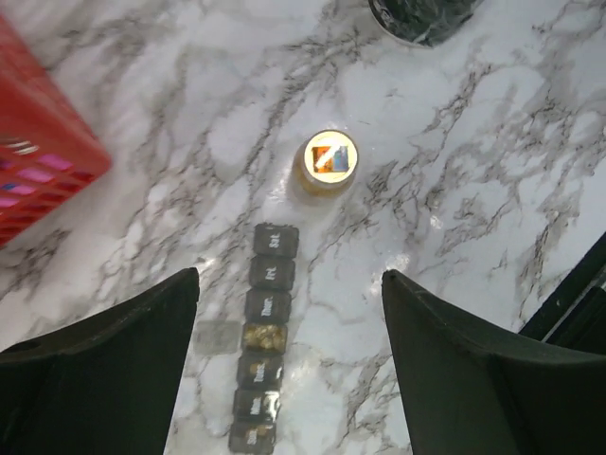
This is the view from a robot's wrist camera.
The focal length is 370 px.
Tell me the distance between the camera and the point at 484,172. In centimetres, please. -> 36.9
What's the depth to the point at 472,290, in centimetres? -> 36.4
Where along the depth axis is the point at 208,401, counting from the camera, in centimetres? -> 33.7
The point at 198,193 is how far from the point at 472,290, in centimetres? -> 28.0
